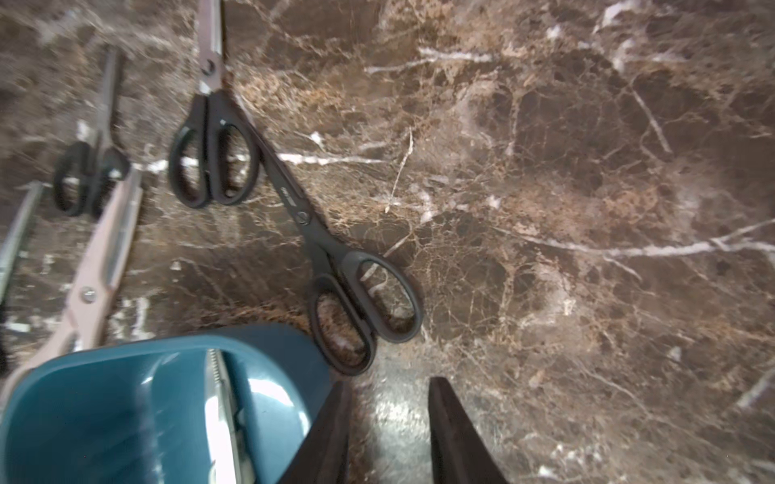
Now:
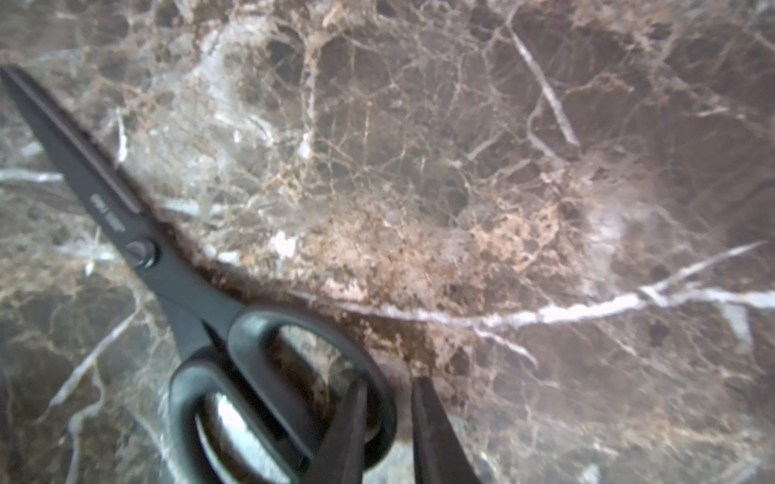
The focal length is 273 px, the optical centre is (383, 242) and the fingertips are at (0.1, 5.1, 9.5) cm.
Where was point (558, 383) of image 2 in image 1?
[655, 293]
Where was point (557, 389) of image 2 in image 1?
[654, 297]
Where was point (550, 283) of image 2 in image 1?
[651, 232]
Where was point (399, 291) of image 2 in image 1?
[559, 231]
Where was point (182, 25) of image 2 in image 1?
[447, 85]
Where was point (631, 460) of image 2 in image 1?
[703, 346]
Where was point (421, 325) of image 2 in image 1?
[571, 252]
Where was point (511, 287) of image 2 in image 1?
[626, 233]
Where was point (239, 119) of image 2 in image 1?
[474, 134]
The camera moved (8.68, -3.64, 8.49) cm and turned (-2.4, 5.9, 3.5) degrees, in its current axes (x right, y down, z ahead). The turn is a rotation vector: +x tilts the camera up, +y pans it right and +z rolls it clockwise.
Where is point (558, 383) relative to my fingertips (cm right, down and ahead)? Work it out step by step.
Match in image 1: (655, 293)
Lens distortion: small
With the camera's turn undone = (655, 293) rotated by (2.4, -5.9, -3.5) degrees = (605, 263)
Shift in y = 263 - 383 = -120 px
Pixels from centre = 263 - 242 = 21 px
Depth = (focal length · move down - pixels from centre · move ahead) / shift = (273 · (-3.64) - 21 · 8.49) / (-120) = (-993.72 - 178.29) / (-120) = -1172.01 / (-120) = 9.8 cm
Right of the camera ≈ 6.3 cm
Down from the camera ≈ 4.7 cm
Offset = (right, down, depth) - fingertips = (6.3, 4.7, 9.8) - (0.1, 5.1, 9.5) = (6.2, -0.4, 0.3) cm
Is that point where the fingertips would close? no
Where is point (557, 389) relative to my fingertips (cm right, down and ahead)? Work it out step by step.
Match in image 1: (654, 297)
Lens distortion: small
With the camera's turn undone = (654, 297) rotated by (2.4, -5.9, -3.5) degrees = (604, 267)
Shift in y = 267 - 389 = -122 px
Pixels from centre = 267 - 242 = 25 px
Depth = (focal length · move down - pixels from centre · move ahead) / shift = (273 · (-3.64) - 25 · 8.49) / (-122) = (-993.72 - 212.25) / (-122) = -1205.97 / (-122) = 9.9 cm
Right of the camera ≈ 6.3 cm
Down from the camera ≈ 5.0 cm
Offset = (right, down, depth) - fingertips = (6.3, 5.0, 9.9) - (0.1, 5.1, 9.5) = (6.2, -0.1, 0.4) cm
Is that point where the fingertips would close? no
